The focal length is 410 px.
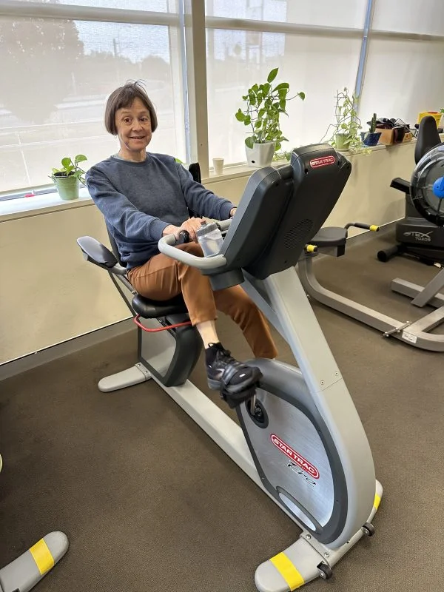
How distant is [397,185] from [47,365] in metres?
2.91

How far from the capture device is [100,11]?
2.19 meters

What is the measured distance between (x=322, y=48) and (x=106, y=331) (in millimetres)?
2892

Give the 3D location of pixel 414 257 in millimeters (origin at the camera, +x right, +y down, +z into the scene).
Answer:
(1721, -341, 3662)

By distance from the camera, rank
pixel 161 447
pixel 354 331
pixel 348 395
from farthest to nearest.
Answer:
pixel 354 331 > pixel 161 447 > pixel 348 395

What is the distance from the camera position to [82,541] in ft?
4.74

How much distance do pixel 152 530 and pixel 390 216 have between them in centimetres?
387

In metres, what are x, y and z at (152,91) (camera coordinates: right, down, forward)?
(-0.44, -1.28, 2.55)

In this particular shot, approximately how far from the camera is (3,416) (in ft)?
6.56

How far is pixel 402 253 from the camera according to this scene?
3730 millimetres

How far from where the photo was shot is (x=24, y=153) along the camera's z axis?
2.20 metres

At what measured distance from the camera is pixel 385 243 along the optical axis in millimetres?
4023

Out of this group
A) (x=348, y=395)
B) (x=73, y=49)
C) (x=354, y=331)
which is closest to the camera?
(x=348, y=395)

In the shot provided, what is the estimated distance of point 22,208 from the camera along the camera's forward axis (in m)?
2.12

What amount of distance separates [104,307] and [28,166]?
0.91 metres

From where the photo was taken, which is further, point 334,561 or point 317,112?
point 317,112

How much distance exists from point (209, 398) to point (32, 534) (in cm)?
92

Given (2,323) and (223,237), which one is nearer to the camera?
(223,237)

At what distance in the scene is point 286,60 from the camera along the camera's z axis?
126 inches

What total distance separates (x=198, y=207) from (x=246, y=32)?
180 cm

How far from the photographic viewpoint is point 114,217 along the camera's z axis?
159 cm

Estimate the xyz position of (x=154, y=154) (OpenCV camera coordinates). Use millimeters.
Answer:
(-319, -668, 1928)
